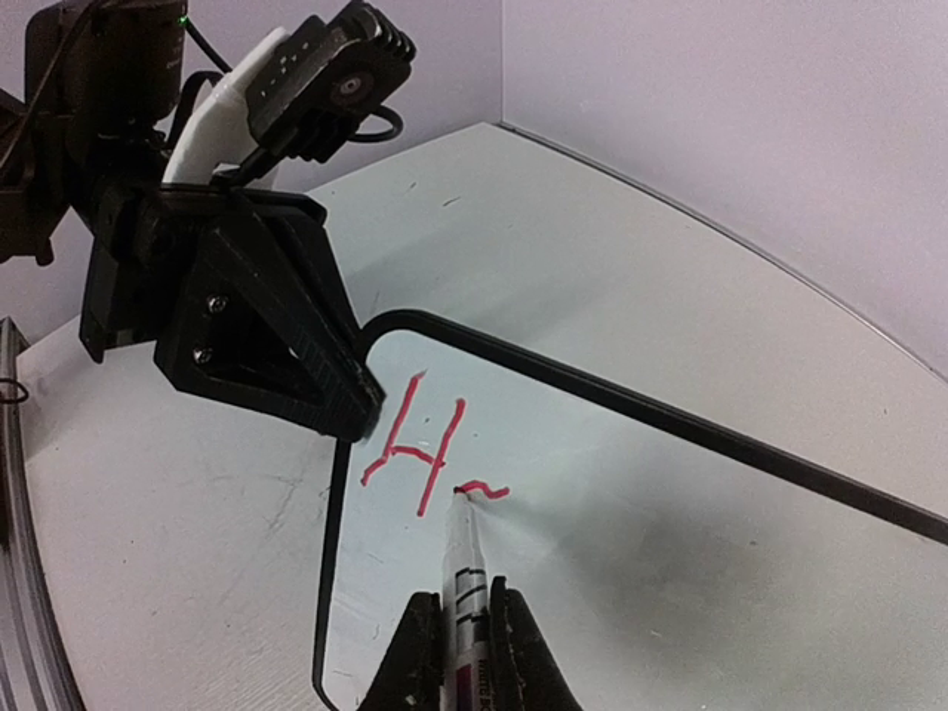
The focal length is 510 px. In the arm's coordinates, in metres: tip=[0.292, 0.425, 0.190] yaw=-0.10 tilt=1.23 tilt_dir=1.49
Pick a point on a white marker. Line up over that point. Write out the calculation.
White marker: pixel (465, 593)
Spot straight below the gripper: (480, 700)
Offset right in the picture ≈ -0.002 m
Offset up in the picture ≈ 0.002 m
Picture right, in the arm's axes = (cos(yaw), sin(yaw)) = (cos(-0.10), sin(-0.10)) = (0.995, -0.100)
Picture up, in the arm's axes = (-sin(yaw), cos(yaw)) = (0.100, 0.995)
Move = offset right × picture right + offset up × picture up = -0.002 × (0.995, -0.100) + 0.002 × (0.100, 0.995) = (-0.002, 0.002) m
New position = tip + move = (0.292, 0.425) + (-0.002, 0.002) = (0.290, 0.427) m
Length of the move = √((-0.002)² + 0.002²) = 0.003 m
Lined up already (within 0.02 m)? 0.003 < 0.02, so yes
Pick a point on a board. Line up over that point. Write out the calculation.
Board: pixel (689, 566)
Spot straight below the gripper: (480, 700)
Offset right in the picture ≈ 0.056 m
Offset up in the picture ≈ 0.014 m
Picture right, in the arm's axes = (cos(yaw), sin(yaw)) = (cos(-0.10), sin(-0.10)) = (0.995, -0.100)
Picture up, in the arm's axes = (-sin(yaw), cos(yaw)) = (0.100, 0.995)
Move = offset right × picture right + offset up × picture up = 0.056 × (0.995, -0.100) + 0.014 × (0.100, 0.995) = (0.057, 0.008) m
New position = tip + move = (0.292, 0.425) + (0.057, 0.008) = (0.349, 0.433) m
Length of the move = √(0.057² + 0.008²) = 0.058 m
Lined up already (within 0.02 m)? 0.058 ≥ 0.02, so no
